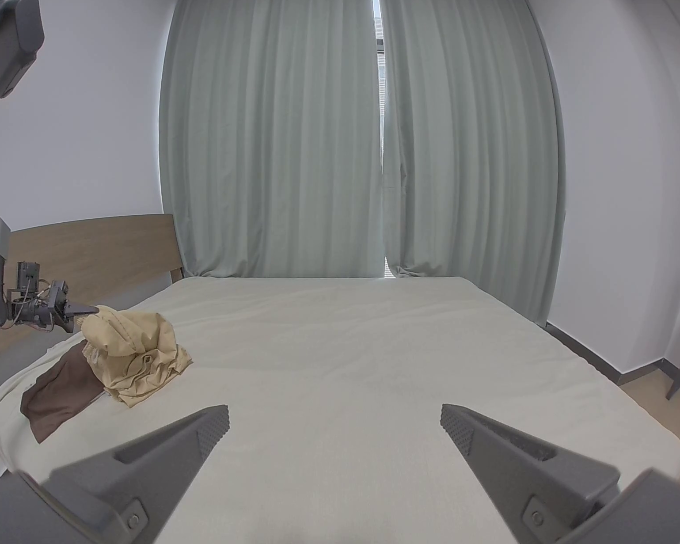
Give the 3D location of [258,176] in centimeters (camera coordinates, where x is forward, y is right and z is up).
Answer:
(138.6, -52.2, 62.2)

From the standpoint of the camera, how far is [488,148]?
1.24 m

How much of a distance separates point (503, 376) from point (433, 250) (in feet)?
3.39

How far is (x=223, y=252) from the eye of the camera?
1.47 metres

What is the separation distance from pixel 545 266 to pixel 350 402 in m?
1.76

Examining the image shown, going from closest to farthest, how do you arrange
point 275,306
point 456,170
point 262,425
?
1. point 262,425
2. point 275,306
3. point 456,170

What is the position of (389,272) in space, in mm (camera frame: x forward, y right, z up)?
(1499, 329, -1)

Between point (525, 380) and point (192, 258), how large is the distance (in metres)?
1.88

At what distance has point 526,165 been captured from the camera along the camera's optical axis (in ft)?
3.93

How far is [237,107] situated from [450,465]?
1.89 m

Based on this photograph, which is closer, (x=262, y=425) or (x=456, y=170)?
(x=262, y=425)

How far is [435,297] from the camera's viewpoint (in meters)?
1.07

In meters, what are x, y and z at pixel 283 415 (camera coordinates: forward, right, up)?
(0.399, -0.114, -0.285)

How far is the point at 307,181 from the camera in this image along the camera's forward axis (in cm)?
135.1

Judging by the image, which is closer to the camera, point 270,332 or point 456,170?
point 270,332

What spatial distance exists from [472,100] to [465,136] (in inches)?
10.15

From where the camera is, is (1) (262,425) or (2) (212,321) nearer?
(1) (262,425)

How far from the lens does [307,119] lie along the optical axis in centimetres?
124.9

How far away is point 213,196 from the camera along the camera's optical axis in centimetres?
138.1

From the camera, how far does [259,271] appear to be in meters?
1.51

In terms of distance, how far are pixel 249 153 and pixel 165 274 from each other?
0.99 m

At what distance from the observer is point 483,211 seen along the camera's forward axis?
1333 mm

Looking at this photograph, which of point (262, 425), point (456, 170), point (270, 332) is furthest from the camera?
point (456, 170)
